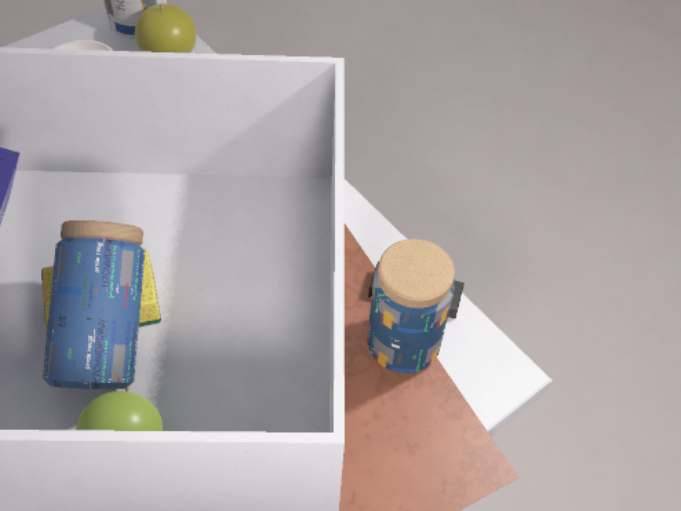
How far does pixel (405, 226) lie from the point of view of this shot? 170.0 cm.
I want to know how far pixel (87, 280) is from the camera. Looks like 73.0 cm.
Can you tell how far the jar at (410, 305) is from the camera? I'd say 71.9 cm.
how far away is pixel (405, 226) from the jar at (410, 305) It comes to 98.8 cm.
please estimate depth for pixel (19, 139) Maybe 90.8 cm.
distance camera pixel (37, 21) Around 203.9 cm.
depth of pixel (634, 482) 139.4 cm or so.
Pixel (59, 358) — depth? I'd estimate 72.6 cm.
